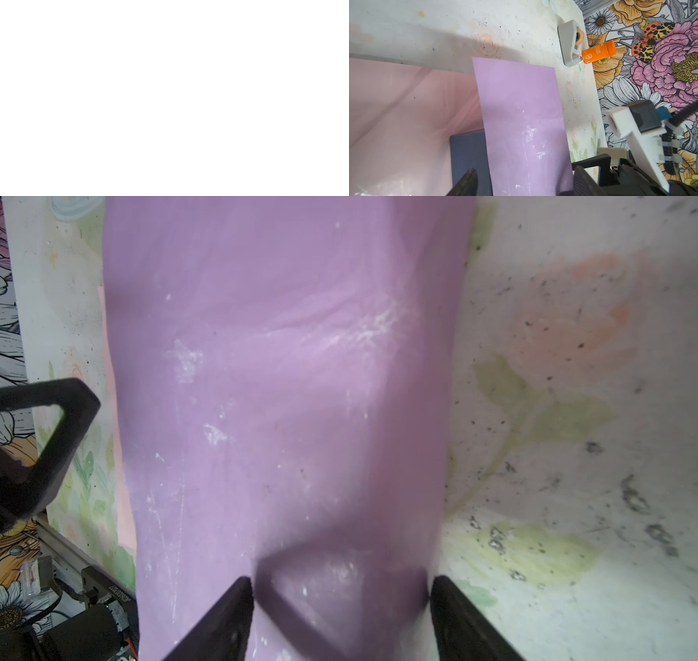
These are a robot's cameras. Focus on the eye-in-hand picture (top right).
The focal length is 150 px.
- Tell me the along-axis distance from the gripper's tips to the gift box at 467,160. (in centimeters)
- 4.1 cm
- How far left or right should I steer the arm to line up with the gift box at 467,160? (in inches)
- Left 2.2 in
